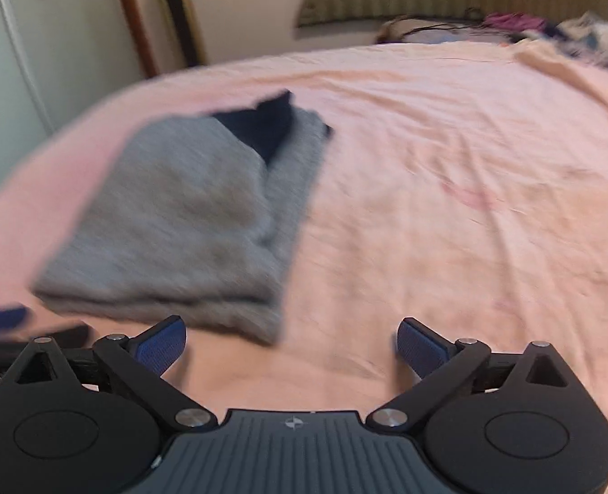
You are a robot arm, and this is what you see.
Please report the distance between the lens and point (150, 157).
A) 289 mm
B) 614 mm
A
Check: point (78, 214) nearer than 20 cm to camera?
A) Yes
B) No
B
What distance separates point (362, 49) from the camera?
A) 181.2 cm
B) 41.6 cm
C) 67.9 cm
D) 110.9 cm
C
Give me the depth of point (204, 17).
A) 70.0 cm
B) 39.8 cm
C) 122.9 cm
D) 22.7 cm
C
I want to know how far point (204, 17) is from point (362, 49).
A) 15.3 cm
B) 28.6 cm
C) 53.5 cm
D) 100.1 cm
D
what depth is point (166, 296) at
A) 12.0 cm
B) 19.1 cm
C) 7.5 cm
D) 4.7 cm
B
